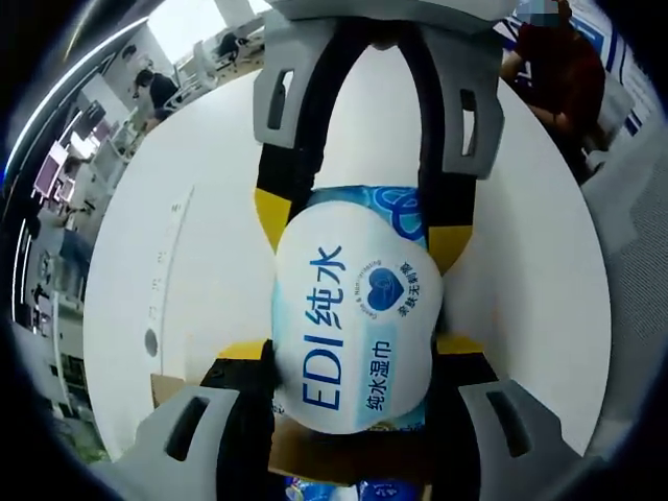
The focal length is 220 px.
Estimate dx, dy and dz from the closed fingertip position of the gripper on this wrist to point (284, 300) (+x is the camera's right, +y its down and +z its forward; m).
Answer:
(-0.024, -0.024, -0.030)

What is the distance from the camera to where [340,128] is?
0.260 metres

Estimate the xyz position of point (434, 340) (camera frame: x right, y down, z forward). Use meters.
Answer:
(0.043, 0.046, 0.091)

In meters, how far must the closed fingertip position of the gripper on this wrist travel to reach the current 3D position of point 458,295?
0.103

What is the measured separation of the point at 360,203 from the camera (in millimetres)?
106

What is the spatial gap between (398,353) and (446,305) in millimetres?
103

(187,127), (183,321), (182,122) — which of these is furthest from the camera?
(182,122)

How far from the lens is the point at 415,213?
0.098 meters

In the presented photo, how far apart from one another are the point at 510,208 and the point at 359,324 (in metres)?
0.200

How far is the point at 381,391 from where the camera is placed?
0.074 metres

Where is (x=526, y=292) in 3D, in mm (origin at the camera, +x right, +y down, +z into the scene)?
(165, 46, 144)

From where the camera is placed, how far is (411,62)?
0.202 ft

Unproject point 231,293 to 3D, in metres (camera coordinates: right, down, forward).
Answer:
(-0.114, 0.052, 0.200)

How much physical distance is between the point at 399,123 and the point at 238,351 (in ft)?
0.927

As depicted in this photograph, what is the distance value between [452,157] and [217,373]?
123 mm

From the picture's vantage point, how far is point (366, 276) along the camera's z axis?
88 mm

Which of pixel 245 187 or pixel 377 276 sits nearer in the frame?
pixel 377 276

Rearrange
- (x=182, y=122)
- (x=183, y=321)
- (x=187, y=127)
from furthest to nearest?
(x=182, y=122), (x=187, y=127), (x=183, y=321)

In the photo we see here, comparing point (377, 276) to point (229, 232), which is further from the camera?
point (229, 232)

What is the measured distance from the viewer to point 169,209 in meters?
0.282

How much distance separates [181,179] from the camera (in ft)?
1.008

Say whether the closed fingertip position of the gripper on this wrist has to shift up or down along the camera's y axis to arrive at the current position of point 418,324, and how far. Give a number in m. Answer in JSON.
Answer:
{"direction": "up", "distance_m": 0.018}

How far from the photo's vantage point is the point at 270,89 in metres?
0.072

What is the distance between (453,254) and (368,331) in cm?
5.1

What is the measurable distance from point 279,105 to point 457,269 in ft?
0.568

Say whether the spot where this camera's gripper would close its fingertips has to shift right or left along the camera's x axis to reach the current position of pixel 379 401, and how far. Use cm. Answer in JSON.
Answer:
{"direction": "right", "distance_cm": 1.7}
